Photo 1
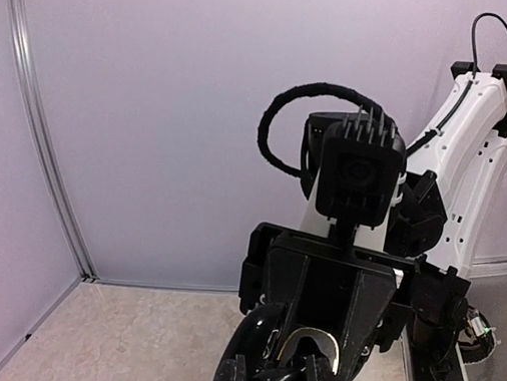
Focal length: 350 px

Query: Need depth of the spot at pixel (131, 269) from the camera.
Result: 816 millimetres.
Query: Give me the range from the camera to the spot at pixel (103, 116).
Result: 674 millimetres.
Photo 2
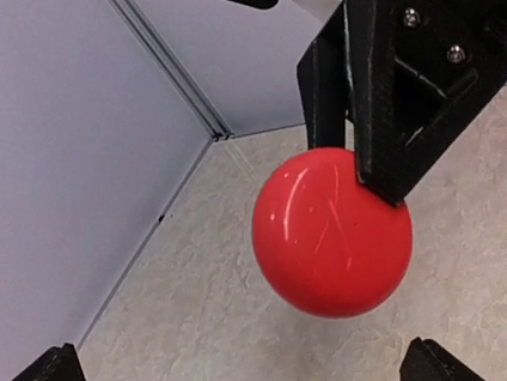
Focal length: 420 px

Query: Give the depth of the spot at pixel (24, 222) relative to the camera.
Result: 606 millimetres.
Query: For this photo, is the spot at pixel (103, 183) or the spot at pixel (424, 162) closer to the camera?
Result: The spot at pixel (424, 162).
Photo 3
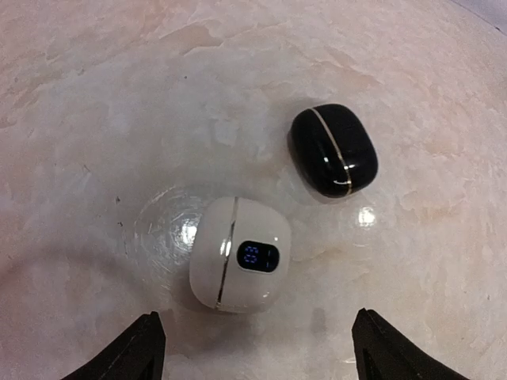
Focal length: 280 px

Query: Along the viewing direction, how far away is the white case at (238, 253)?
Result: 118 millimetres.
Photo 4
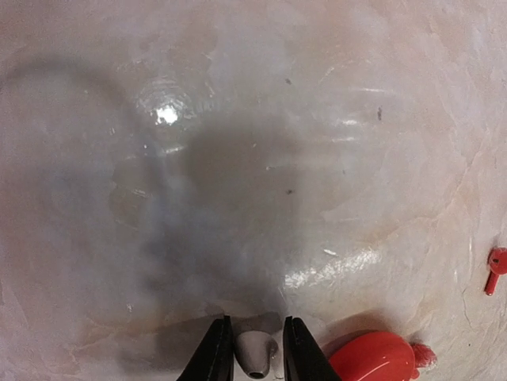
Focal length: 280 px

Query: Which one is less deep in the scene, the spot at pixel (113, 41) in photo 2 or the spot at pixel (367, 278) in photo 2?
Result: The spot at pixel (367, 278) in photo 2.
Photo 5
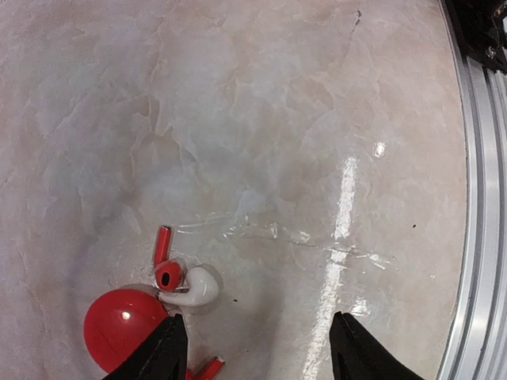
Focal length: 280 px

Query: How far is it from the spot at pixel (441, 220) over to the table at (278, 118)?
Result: 124 millimetres.
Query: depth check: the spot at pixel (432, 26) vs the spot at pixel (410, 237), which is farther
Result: The spot at pixel (432, 26).
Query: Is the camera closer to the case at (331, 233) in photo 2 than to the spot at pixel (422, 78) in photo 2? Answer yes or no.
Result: Yes.
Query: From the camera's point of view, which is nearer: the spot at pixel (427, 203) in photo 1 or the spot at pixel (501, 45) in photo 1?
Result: The spot at pixel (427, 203) in photo 1.
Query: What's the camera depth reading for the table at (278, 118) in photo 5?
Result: 158 millimetres.
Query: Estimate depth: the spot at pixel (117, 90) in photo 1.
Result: 646 millimetres.
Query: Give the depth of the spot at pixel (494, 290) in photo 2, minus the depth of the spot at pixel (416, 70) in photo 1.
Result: -171 millimetres.
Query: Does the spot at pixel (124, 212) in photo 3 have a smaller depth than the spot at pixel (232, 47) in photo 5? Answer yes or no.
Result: Yes.
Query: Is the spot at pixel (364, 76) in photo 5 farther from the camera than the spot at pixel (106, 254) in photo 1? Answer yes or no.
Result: No.
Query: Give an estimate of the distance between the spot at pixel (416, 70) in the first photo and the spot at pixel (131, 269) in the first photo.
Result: 745 millimetres.
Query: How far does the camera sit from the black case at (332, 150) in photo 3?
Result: 140 millimetres.
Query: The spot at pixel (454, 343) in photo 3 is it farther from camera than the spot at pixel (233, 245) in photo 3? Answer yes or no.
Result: Yes.
